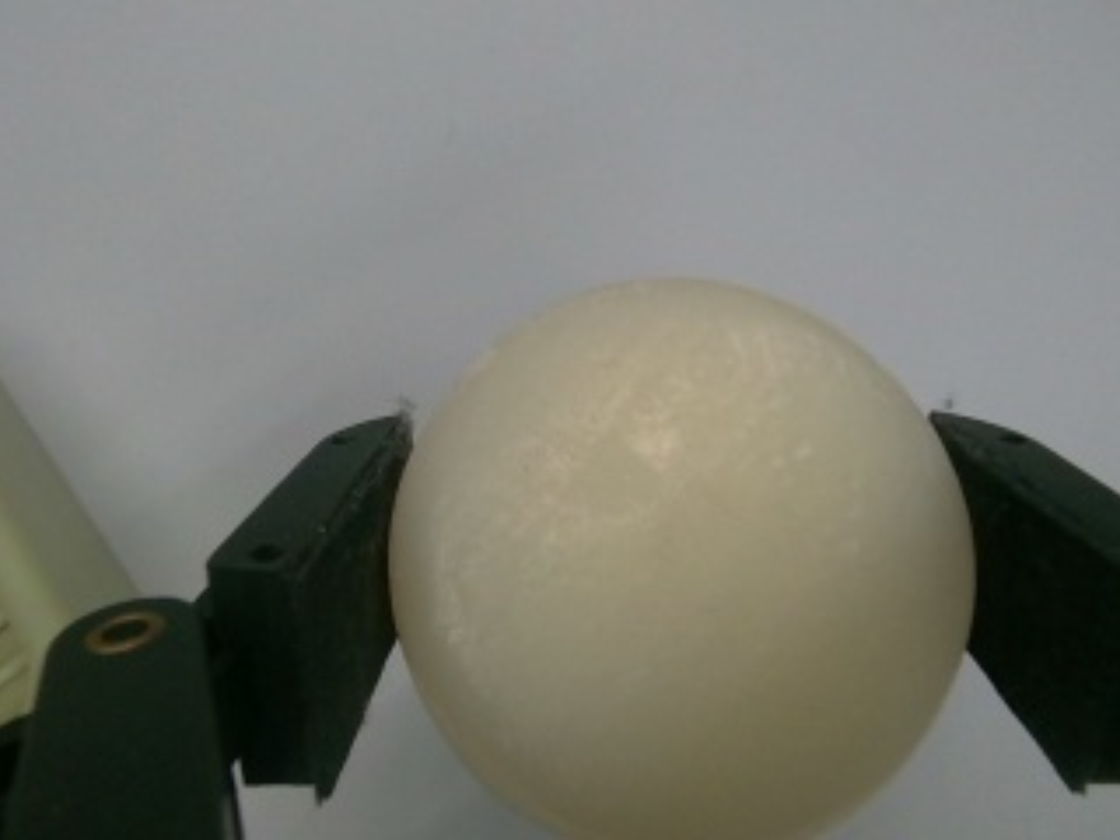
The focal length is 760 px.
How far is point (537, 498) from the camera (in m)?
0.075
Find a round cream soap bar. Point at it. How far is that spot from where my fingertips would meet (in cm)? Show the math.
Where the fingertips would meet: pixel (653, 470), depth ≈ 11.4 cm
Round cream soap bar: pixel (684, 558), depth ≈ 7.2 cm
Ahead = object depth − fingertip depth = 7.2 − 11.4 = -4.2 cm
Right of the fingertips ≈ -0.1 cm
Down from the fingertips ≈ 0.6 cm
Straight-line distance = √(ahead² + right² + down²) = √((-4.2)² + (-0.1)² + 0.6²) = 4.2 cm
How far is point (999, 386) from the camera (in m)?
0.181
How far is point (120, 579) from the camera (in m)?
0.155
